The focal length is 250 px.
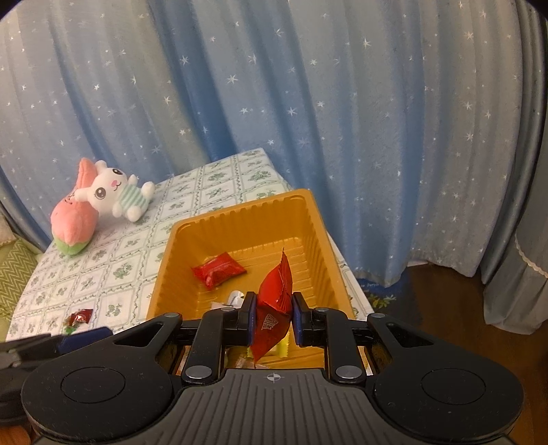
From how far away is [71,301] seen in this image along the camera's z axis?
39.3 centimetres

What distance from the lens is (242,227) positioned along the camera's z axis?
376 millimetres

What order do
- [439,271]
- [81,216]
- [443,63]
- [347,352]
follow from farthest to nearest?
[439,271] > [443,63] > [81,216] > [347,352]

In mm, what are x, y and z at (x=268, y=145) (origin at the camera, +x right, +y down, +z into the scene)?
(-14, -273, 741)

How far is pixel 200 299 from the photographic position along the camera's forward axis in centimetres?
33.7

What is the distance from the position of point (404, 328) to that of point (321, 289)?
194 mm

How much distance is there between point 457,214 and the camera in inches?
34.27

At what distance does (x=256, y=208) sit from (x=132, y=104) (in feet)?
2.10

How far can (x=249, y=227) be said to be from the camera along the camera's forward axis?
1.236 feet

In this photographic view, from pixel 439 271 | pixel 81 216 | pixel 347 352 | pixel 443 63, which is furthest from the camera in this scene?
pixel 439 271

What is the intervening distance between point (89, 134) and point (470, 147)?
140.9 cm

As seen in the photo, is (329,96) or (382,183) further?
(382,183)

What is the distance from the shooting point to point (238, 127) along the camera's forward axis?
28.04 inches

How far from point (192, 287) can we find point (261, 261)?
10.5cm

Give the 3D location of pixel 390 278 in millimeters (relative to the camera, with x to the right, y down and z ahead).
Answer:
(518, 182, 1042)

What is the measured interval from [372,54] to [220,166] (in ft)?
1.69

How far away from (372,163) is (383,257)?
16.29 inches

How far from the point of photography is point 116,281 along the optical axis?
403 millimetres

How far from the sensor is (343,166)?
768 mm

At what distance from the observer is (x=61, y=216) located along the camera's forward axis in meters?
0.46

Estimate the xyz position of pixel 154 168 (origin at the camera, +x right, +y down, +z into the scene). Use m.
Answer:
(-0.406, -0.232, 0.790)

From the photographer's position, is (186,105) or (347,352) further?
(186,105)

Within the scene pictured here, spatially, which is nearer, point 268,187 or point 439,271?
point 268,187
